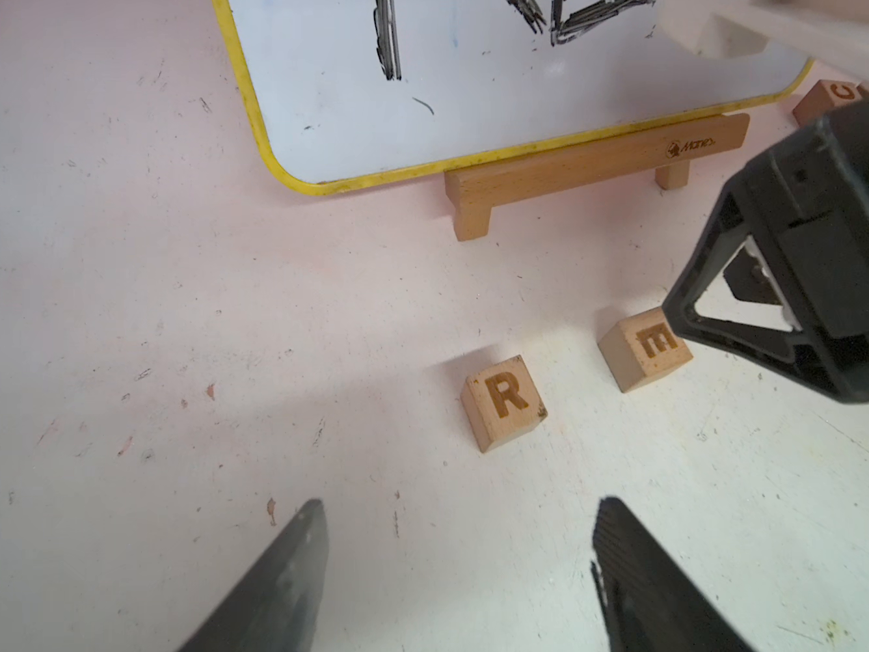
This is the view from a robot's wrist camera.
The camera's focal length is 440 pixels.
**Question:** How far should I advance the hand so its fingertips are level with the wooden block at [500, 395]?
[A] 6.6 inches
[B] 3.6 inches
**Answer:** [B] 3.6 inches

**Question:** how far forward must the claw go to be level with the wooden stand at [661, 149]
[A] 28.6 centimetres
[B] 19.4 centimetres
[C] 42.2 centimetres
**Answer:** [B] 19.4 centimetres

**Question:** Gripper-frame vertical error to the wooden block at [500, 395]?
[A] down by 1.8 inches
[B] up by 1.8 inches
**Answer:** [A] down by 1.8 inches

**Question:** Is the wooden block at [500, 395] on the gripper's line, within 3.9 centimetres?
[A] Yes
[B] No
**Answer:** [B] No

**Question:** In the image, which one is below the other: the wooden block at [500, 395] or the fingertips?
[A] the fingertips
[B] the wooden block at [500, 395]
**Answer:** [A] the fingertips

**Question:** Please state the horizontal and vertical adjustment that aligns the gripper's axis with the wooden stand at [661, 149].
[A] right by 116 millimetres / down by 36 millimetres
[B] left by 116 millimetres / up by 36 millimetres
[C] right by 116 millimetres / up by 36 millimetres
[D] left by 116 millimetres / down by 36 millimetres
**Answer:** [C] right by 116 millimetres / up by 36 millimetres

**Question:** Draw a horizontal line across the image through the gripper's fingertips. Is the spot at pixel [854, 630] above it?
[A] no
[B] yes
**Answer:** [A] no

